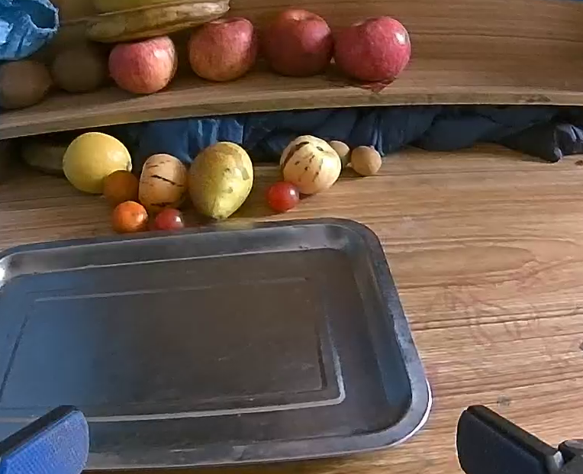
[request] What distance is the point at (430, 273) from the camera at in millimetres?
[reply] I'd say 392 mm.
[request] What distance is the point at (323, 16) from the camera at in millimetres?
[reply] I'd say 547 mm.
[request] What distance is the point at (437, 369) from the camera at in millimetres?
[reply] I'd say 321 mm.
